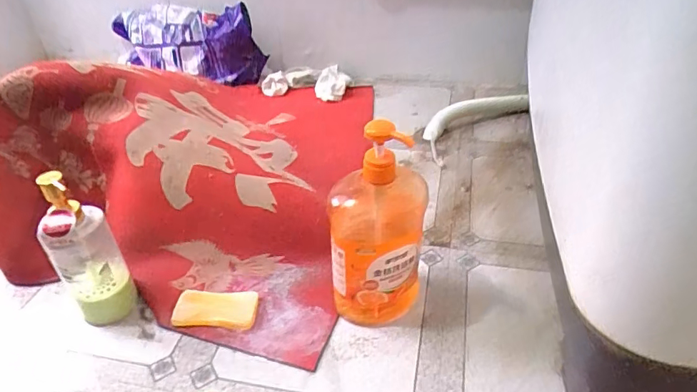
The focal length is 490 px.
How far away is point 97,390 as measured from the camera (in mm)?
582

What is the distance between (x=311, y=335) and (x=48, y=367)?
1.093 feet

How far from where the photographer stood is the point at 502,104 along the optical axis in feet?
3.524

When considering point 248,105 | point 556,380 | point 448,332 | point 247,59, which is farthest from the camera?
point 247,59

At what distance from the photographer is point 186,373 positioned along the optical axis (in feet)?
1.948

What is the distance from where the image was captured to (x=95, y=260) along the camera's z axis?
619mm

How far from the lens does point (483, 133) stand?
3.281ft

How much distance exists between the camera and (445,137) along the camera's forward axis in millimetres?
1004

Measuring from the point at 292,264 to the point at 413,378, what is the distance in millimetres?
248

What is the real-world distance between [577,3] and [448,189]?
349mm

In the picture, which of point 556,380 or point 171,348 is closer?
point 556,380

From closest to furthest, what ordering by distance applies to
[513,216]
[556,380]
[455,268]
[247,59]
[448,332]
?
[556,380]
[448,332]
[455,268]
[513,216]
[247,59]

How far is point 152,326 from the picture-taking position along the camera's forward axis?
65.1 centimetres

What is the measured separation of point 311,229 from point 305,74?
628 millimetres

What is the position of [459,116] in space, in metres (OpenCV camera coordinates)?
(0.235, -0.167, 1.032)

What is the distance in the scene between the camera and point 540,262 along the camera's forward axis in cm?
71.0

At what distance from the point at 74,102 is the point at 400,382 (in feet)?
2.187

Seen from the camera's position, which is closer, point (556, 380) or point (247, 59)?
point (556, 380)

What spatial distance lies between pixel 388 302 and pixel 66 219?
1.310ft

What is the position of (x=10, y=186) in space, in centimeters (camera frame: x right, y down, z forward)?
(-49.9, -1.4, 72.1)

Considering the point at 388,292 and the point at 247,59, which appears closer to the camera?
the point at 388,292

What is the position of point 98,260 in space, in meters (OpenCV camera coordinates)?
(-0.317, 0.082, 0.620)

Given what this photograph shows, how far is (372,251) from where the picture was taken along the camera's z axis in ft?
1.816
